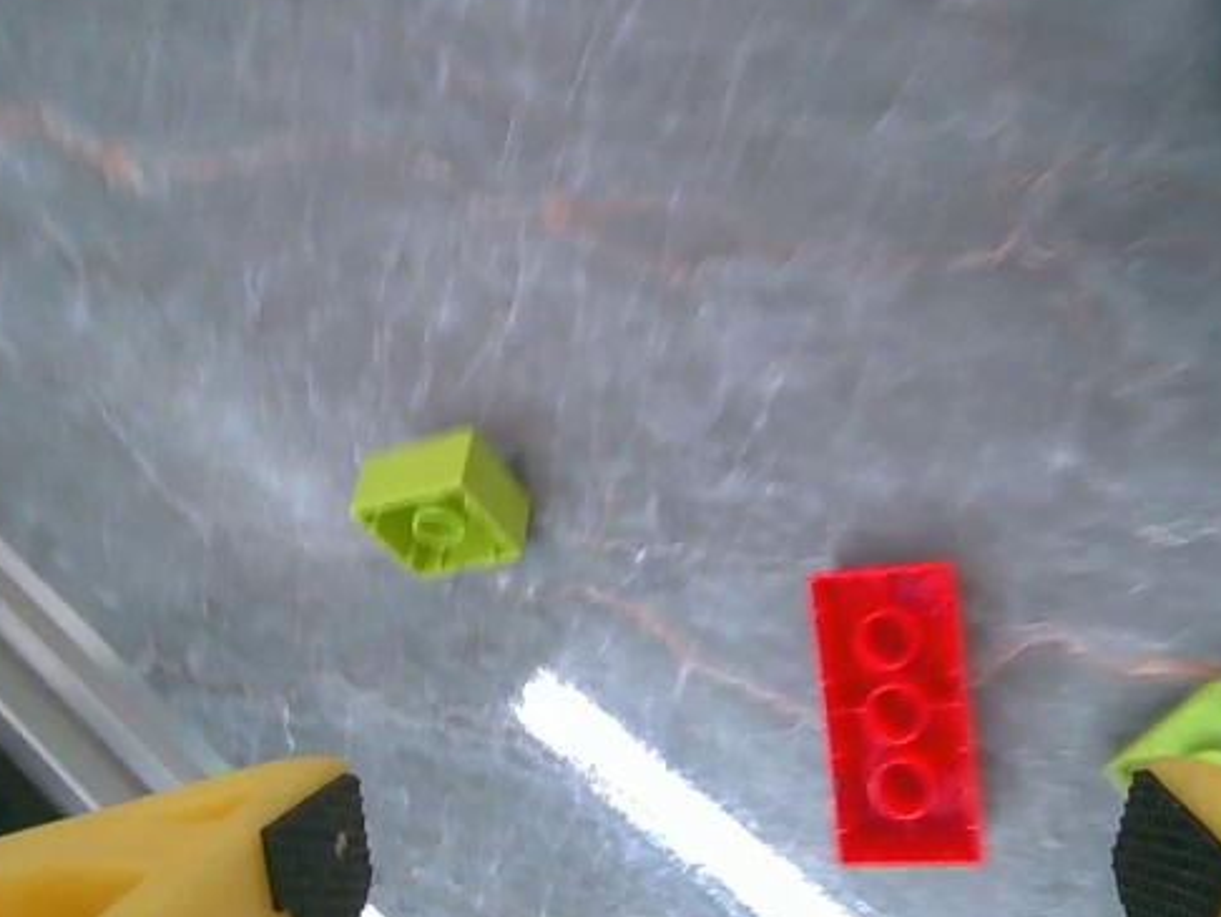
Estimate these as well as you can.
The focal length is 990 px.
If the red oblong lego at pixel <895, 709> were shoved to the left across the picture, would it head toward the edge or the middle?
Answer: the middle
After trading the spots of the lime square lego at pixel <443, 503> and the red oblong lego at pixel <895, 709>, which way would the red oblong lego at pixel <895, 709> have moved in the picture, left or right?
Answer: left
